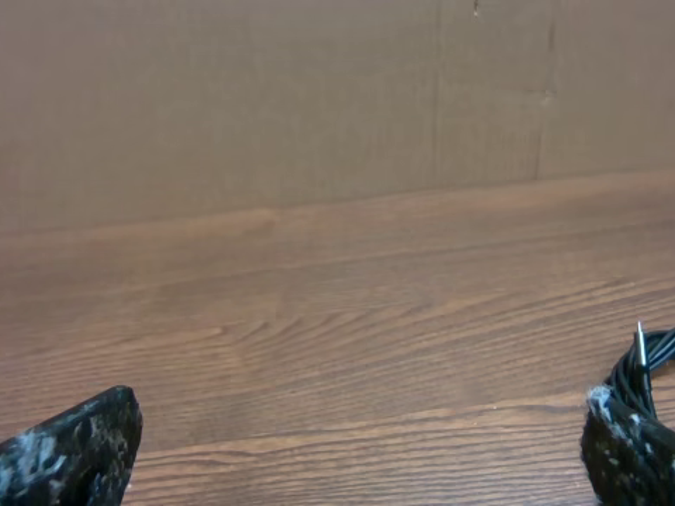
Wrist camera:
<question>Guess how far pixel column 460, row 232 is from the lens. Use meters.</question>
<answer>0.515 meters</answer>
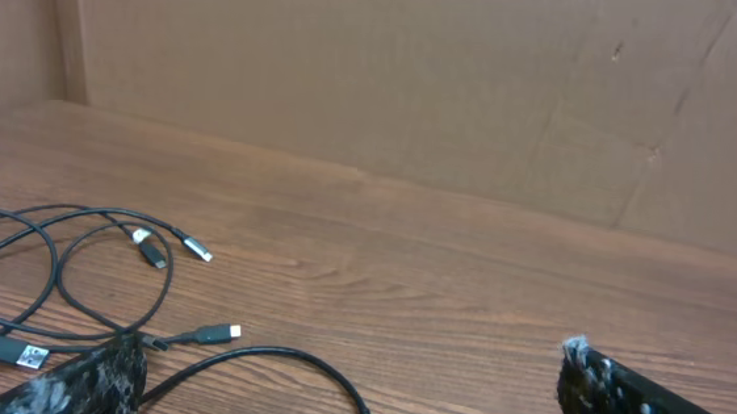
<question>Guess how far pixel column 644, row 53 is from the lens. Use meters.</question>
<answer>0.523 meters</answer>
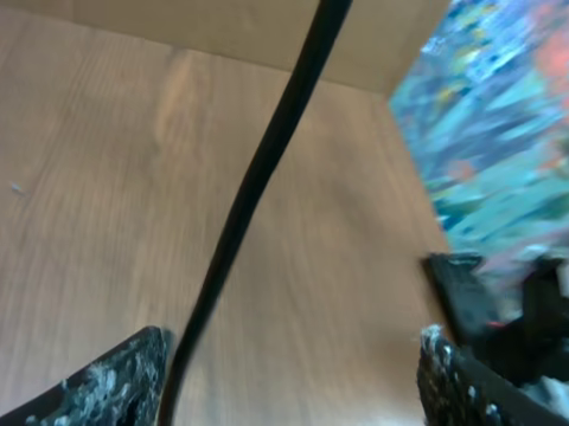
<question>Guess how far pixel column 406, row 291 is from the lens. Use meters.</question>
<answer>0.490 meters</answer>
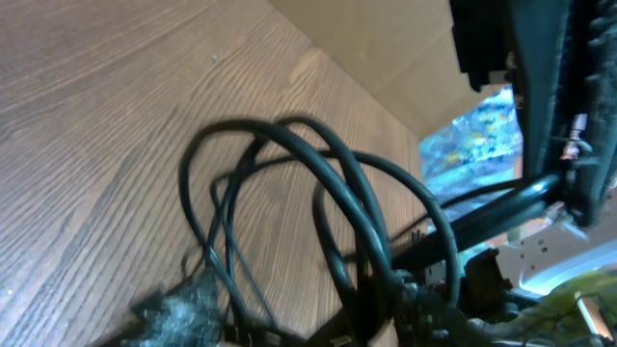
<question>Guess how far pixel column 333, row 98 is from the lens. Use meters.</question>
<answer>0.736 meters</answer>
